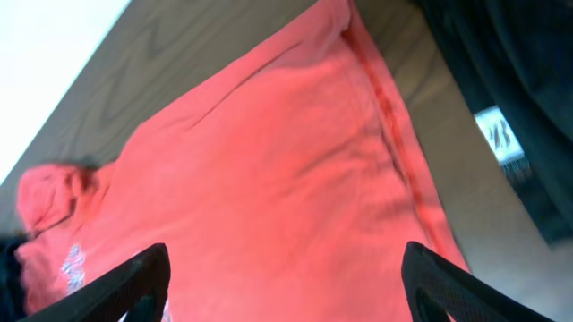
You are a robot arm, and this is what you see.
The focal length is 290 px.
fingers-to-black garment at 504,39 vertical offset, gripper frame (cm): up: 6.4
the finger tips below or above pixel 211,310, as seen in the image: above
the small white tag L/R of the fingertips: right
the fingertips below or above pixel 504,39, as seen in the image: below
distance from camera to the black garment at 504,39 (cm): 20.0
